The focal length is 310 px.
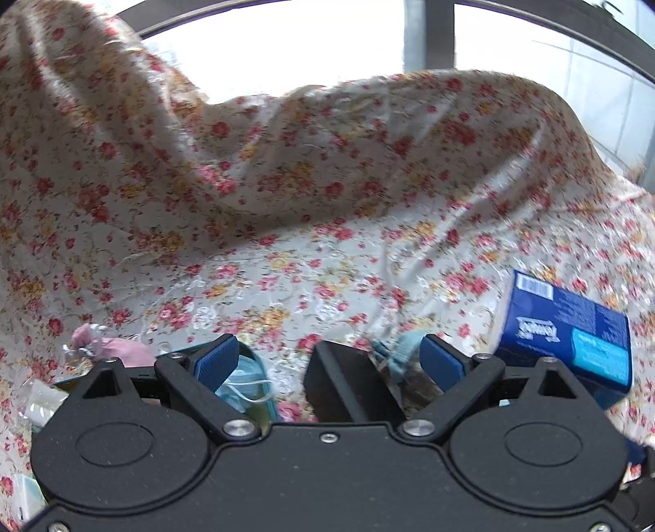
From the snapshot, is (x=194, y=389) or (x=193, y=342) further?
(x=193, y=342)

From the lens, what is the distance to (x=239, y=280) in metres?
0.358

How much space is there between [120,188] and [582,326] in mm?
536

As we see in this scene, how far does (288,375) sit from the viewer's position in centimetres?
26.6

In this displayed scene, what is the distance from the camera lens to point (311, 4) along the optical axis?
452 millimetres

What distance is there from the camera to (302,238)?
1.324ft

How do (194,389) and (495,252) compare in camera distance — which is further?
(495,252)

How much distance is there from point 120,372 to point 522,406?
11.6cm

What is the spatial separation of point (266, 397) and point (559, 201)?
515mm

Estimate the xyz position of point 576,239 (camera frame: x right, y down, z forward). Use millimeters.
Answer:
(381, -42, 359)

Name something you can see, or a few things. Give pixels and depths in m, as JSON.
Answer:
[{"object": "tissue box", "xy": [569, 327], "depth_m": 0.201}, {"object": "black panel", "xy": [344, 381], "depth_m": 0.198}, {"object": "floral cloth", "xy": [328, 266], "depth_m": 0.362}, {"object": "pink pouch", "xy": [111, 348], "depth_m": 0.193}, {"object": "teal container", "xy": [272, 408], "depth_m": 0.212}, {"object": "sock", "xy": [403, 350], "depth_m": 0.225}]

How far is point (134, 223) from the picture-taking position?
0.343m

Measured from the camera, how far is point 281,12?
46.0cm

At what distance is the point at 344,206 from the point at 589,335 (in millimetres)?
347

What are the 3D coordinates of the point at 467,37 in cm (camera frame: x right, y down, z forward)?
(27.2, -45.6, 43.5)

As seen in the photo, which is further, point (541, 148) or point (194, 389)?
point (541, 148)

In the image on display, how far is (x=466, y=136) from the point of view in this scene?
14.86 inches

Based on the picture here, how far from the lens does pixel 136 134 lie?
1.031 ft
